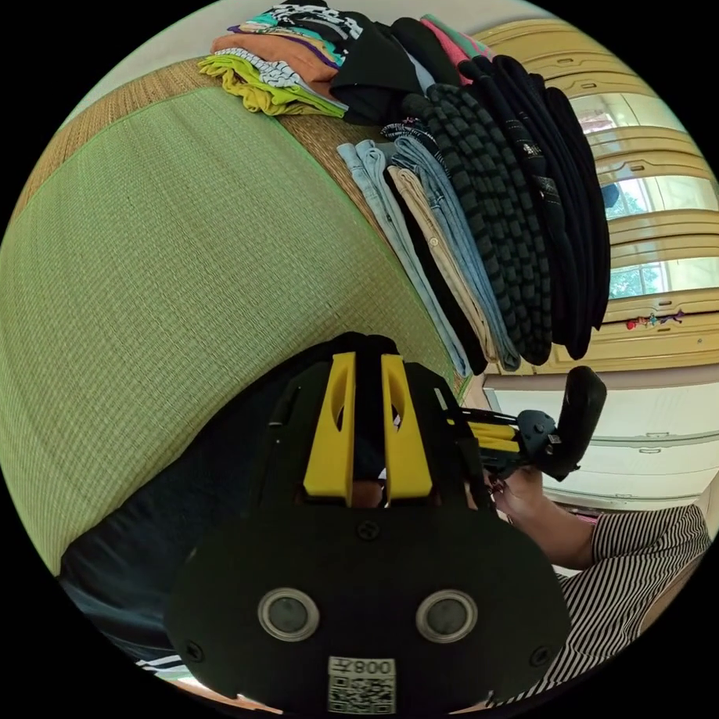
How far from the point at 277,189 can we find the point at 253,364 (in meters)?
0.212

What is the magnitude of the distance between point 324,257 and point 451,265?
0.167 meters

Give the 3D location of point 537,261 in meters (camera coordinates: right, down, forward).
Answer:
(0.210, -0.119, 0.194)

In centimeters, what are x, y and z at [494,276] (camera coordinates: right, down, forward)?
(16.8, -10.6, 23.5)

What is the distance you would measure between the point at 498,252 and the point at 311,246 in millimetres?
225

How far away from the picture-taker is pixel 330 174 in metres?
0.258

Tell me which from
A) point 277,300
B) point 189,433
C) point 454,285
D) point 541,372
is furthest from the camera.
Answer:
point 541,372

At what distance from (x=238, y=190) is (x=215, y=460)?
285mm

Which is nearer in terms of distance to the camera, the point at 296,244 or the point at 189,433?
the point at 189,433

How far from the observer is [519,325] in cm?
25.9

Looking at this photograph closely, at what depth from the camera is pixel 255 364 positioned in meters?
0.196

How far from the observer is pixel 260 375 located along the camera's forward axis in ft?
0.650

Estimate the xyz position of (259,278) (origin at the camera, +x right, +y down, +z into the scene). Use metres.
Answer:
(-0.101, -0.082, 0.202)

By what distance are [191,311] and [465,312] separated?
0.339m

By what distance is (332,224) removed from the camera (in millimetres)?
253

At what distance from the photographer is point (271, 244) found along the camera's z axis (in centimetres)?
21.0

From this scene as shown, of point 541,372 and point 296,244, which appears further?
point 541,372

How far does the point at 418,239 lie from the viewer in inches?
11.23

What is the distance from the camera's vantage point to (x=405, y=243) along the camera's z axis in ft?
0.966

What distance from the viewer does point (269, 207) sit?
0.208m

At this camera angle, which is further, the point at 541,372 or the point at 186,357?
the point at 541,372

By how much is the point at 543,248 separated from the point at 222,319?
0.349m

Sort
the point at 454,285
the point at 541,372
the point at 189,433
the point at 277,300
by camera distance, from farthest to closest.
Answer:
the point at 541,372 > the point at 454,285 > the point at 277,300 > the point at 189,433
